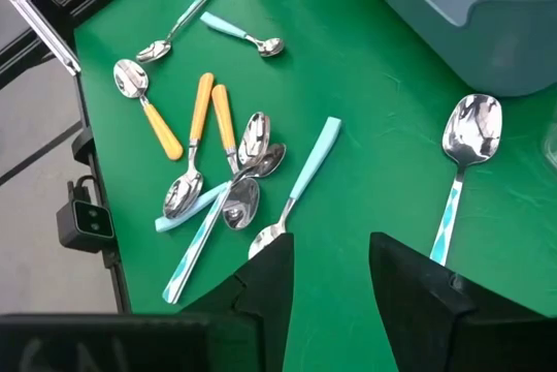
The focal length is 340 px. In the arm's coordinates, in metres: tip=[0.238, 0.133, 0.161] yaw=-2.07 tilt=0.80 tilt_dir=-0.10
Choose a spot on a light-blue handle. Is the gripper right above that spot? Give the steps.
Light-blue handle: pixel (332, 125)
Where the gripper would land: (394, 284)
Error right in the image ~ -0.043 m
Error up in the image ~ 0.146 m
Image right, in the arm's axes = (cos(yaw), sin(yaw)) = (cos(-2.07), sin(-2.07)) = (-0.479, -0.878)
Image up, in the arm's axes = (-sin(yaw), cos(yaw)) = (0.878, -0.479)
Move = error right * image right + error up * image up = -0.043 * (-0.479, -0.878) + 0.146 * (0.878, -0.479) = (0.149, -0.032) m
New position = tip + move = (0.238, 0.133) + (0.149, -0.032) = (0.387, 0.101) m
Distance to move = sqrt(0.149**2 + (-0.032)**2) = 0.152 m
Lined up (within 0.02 m)? 0.152 >= 0.02, so no
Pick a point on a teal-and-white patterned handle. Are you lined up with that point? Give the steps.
Teal-and-white patterned handle: pixel (171, 292)
Where the gripper would land: (394, 284)
Error right in the image ~ -0.199 m
Error up in the image ~ -0.003 m
Image right, in the arm's axes = (cos(yaw), sin(yaw)) = (cos(-2.07), sin(-2.07)) = (-0.479, -0.878)
Image up, in the arm's axes = (-sin(yaw), cos(yaw)) = (0.878, -0.479)
Move = error right * image right + error up * image up = -0.199 * (-0.479, -0.878) + (-0.003) * (0.878, -0.479) = (0.093, 0.176) m
New position = tip + move = (0.238, 0.133) + (0.093, 0.176) = (0.331, 0.309) m
Distance to move = sqrt(0.093**2 + 0.176**2) = 0.199 m
Lined up (within 0.02 m)? 0.199 >= 0.02, so no
